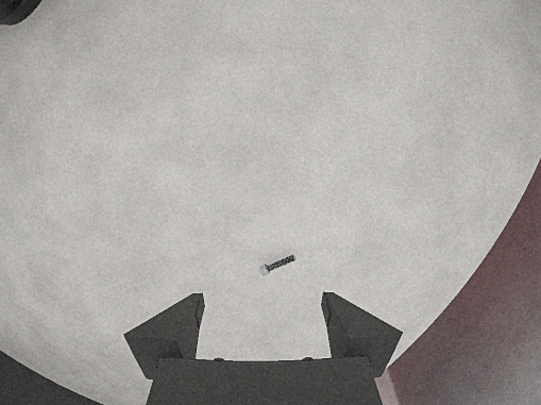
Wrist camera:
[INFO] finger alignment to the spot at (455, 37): Right 15 cm / up 18 cm.
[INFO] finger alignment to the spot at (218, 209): Left 3 cm / up 2 cm.
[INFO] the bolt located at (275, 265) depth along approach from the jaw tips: 8 cm.
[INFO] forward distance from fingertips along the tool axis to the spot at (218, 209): 8 cm.
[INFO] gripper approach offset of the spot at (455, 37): 7 cm.
